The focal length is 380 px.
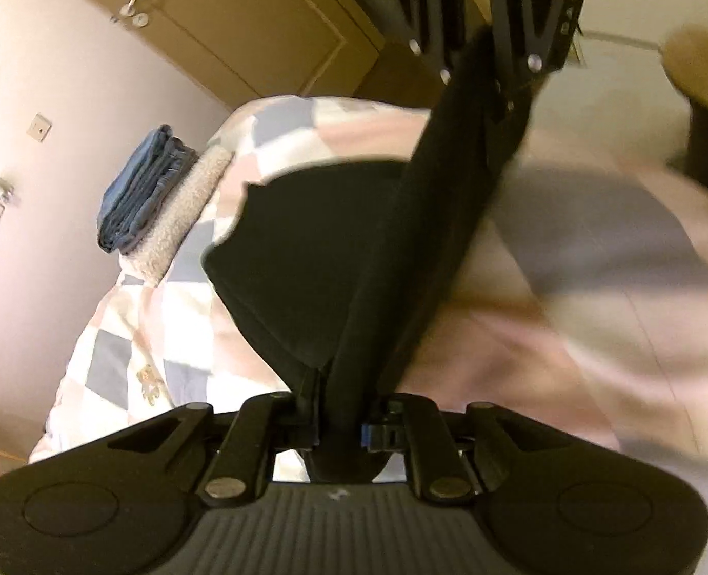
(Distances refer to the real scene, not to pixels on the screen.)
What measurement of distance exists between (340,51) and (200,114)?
0.71 metres

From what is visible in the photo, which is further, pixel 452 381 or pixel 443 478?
pixel 452 381

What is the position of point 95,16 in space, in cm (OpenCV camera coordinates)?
(-102.8, -110.2, 99.2)

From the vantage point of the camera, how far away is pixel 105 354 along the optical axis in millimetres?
593

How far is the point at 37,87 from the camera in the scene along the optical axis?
3.217 ft

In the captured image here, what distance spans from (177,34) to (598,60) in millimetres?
1436

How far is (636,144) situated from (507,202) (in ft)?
2.83

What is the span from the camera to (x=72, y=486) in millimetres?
49

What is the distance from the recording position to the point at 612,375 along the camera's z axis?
0.602 feet

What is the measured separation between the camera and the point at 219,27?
1.15 m

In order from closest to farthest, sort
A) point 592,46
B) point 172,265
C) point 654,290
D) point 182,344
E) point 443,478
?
point 443,478, point 654,290, point 182,344, point 172,265, point 592,46

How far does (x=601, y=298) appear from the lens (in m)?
0.20

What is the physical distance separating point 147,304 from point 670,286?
704mm

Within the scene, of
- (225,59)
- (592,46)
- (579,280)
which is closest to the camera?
(579,280)

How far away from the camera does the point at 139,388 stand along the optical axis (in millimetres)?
515

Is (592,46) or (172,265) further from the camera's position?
(592,46)

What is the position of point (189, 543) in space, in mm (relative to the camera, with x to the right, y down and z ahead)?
(-25, 40, 46)

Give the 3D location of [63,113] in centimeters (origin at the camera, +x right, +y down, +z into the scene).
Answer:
(-116.6, -71.0, 111.1)

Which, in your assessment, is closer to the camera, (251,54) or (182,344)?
(182,344)

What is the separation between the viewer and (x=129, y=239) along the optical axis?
600 millimetres

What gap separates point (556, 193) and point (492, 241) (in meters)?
0.06

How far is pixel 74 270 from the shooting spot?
1.40 metres

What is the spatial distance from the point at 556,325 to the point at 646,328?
60 millimetres
